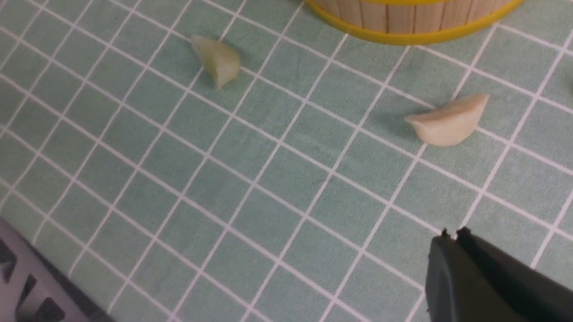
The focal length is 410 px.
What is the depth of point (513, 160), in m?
0.280
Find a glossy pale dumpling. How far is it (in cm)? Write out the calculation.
Location: (444, 126)
Edge pixels: (446, 105), (458, 142)
Apparent size = sqrt((458 - 446)**2 + (142 - 105)**2) = 39 px
Actual size ~ 2.8 cm
Distance from the camera = focal length * actual size / apparent size = 410 * 2.8 / 39 = 29.4 cm
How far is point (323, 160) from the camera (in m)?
0.310
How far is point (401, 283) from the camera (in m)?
0.279
